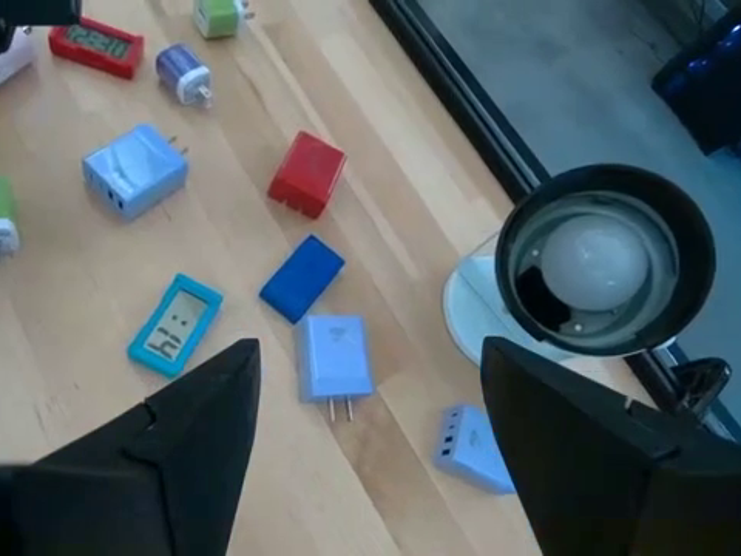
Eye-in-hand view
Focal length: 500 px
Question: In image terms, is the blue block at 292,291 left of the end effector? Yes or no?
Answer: Yes

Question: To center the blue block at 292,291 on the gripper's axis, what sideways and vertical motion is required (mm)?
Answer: 37 to the left, then 81 down

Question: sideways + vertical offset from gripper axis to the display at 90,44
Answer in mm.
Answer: 197 to the left, then 88 up

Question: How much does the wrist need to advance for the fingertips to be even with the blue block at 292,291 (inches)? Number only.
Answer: 9.3

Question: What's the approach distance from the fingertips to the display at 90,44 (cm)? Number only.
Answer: 33.0

